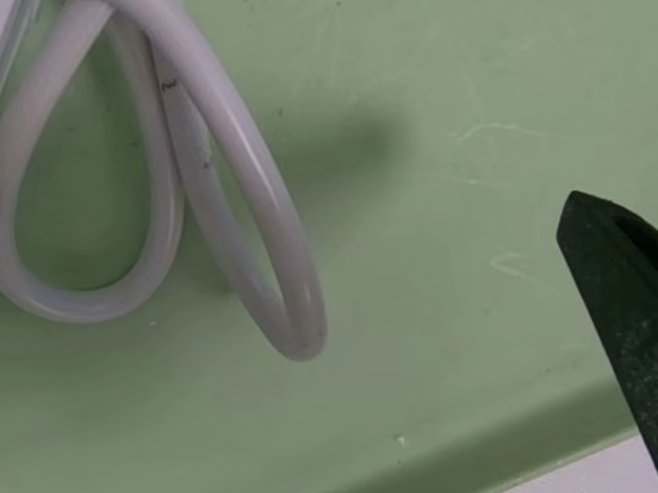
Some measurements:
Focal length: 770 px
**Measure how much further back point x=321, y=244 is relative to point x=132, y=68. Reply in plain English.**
Point x=321, y=244 is farther by 29mm.

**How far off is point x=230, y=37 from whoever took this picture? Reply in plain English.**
143mm or so.

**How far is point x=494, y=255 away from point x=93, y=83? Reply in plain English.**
Just about 92mm.

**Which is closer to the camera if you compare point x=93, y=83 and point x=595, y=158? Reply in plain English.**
Point x=93, y=83 sits closer.

